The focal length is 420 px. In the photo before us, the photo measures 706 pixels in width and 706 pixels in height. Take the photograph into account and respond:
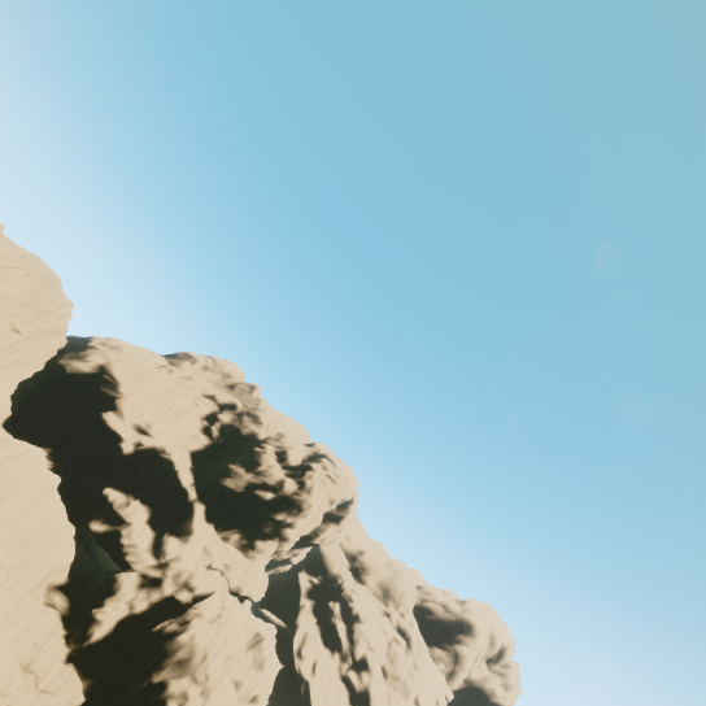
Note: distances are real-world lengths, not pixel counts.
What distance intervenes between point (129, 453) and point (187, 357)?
2010cm

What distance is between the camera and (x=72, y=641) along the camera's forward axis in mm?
31990

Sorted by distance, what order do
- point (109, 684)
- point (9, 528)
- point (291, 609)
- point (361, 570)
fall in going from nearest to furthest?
point (9, 528)
point (109, 684)
point (291, 609)
point (361, 570)

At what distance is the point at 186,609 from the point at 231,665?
7.85m

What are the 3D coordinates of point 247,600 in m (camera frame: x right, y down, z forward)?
(-12.13, 28.17, 45.96)

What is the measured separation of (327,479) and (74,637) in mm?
28891

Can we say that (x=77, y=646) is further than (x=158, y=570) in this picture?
No

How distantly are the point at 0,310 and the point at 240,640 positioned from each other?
38607 millimetres

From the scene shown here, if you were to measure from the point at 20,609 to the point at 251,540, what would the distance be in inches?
820

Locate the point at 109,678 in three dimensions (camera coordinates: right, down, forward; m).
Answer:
(-20.39, 27.23, 33.30)

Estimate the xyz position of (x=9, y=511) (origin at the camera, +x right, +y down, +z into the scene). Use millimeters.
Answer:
(-24875, 11584, 28921)

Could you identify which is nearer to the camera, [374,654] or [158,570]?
[158,570]

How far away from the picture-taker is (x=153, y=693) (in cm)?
3399

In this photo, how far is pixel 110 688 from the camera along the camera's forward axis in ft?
110

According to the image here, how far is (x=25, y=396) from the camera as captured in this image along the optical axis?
43.0 metres

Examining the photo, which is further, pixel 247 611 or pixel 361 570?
pixel 361 570

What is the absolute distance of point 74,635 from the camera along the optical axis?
106 feet

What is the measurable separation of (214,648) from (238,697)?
347 inches

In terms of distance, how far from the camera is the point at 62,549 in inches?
1352

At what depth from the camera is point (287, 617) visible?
58476 millimetres

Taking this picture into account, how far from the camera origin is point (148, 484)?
44171mm

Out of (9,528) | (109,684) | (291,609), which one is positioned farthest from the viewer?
(291,609)

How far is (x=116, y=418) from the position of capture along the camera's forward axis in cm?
4507
